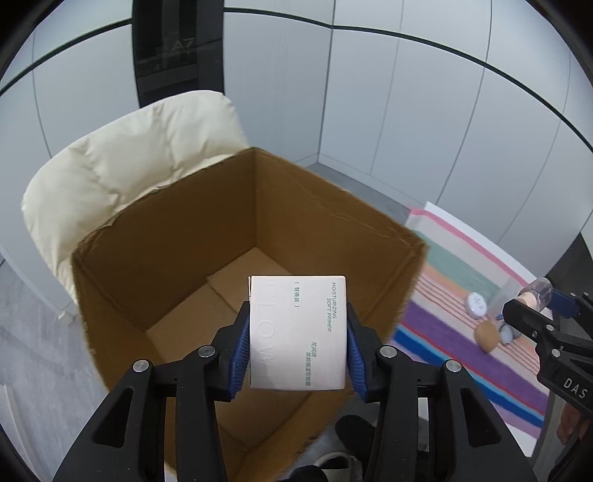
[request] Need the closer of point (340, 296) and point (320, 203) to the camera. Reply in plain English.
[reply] Looking at point (340, 296) and point (320, 203), the camera sits closer to point (340, 296).
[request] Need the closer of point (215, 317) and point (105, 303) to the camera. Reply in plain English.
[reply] Looking at point (215, 317) and point (105, 303), the camera sits closer to point (105, 303).
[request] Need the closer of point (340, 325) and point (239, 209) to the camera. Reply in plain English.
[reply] Looking at point (340, 325) and point (239, 209), the camera sits closer to point (340, 325).
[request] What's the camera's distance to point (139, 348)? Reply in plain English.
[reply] Point (139, 348) lies at roughly 9.0 in from the camera.
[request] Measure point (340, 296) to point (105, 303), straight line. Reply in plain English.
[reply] Measured point to point, point (340, 296) and point (105, 303) are 11.3 in apart.
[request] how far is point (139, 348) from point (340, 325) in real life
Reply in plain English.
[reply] The vector from point (340, 325) to point (139, 348) has a length of 11.0 in.
